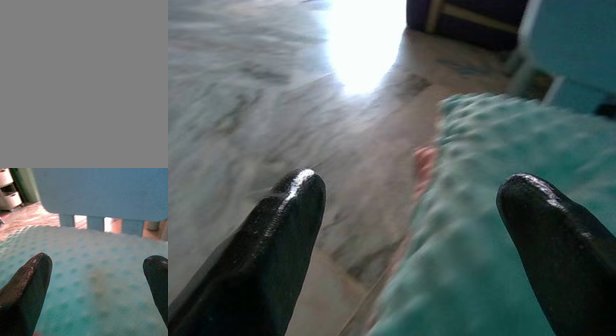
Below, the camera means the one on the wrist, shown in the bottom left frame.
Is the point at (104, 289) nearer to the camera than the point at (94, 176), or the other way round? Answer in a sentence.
That would be the point at (104, 289).
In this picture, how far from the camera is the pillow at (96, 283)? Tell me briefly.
Somewhere near 14.9 centimetres.
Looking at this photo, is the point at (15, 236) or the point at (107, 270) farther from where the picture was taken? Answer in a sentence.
The farther one is the point at (15, 236).
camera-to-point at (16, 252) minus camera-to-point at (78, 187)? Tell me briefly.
Close to -7.4 centimetres.
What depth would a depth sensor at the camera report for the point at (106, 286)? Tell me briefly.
Somewhere near 14.5 centimetres.
